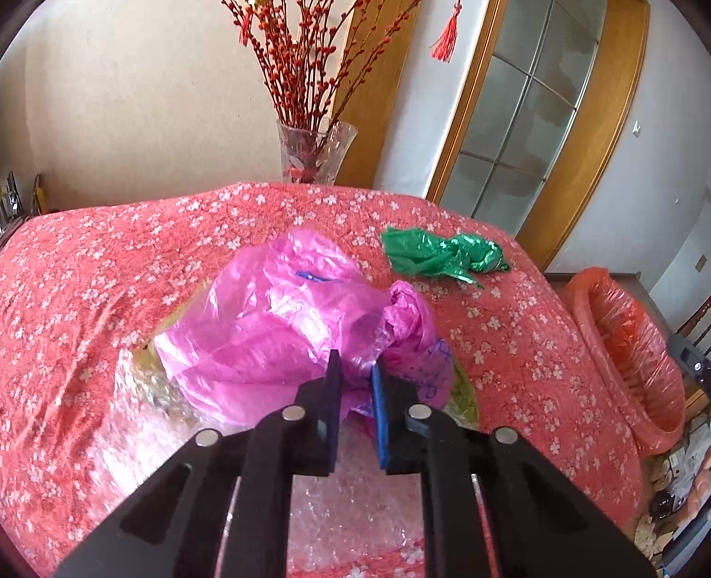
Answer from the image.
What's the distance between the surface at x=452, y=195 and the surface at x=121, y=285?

Approx. 140.7 cm

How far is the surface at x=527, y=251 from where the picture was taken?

Approx. 151.3 cm

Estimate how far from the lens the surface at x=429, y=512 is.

Approx. 4.6 cm

